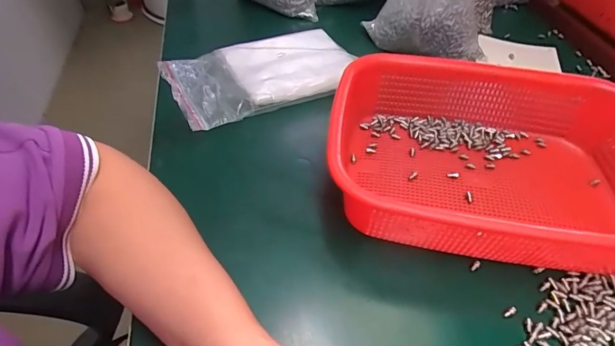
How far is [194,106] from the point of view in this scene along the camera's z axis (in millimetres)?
439

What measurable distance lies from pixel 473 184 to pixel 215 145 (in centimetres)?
26.2

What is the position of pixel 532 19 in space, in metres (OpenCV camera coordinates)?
(0.368, -0.250, 0.613)

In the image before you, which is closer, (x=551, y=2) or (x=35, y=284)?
(x=35, y=284)

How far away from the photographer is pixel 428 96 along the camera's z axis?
16.07 inches

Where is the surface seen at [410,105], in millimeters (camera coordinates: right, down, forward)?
(115, -75, 417)

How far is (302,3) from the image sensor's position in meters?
0.61

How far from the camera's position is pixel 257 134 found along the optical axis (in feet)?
1.38

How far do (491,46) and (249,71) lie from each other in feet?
1.16

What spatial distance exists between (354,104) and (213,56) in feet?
0.71

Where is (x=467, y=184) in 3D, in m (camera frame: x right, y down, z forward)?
(0.151, 0.011, 0.354)

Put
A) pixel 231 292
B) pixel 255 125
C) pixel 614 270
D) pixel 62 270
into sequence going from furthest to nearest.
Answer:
pixel 255 125 → pixel 614 270 → pixel 62 270 → pixel 231 292

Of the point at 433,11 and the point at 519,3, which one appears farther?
the point at 519,3

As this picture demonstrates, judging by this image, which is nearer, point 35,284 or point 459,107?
point 35,284

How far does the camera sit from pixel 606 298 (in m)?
0.29

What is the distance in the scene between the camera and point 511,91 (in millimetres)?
388

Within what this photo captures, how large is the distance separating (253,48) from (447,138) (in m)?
0.28

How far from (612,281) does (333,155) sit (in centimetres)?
24.4

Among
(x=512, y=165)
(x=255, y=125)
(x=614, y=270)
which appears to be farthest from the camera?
(x=255, y=125)

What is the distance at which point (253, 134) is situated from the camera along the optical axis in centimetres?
42.2

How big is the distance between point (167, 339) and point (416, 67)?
331mm

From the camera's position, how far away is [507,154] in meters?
0.38

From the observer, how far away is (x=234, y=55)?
0.50 m
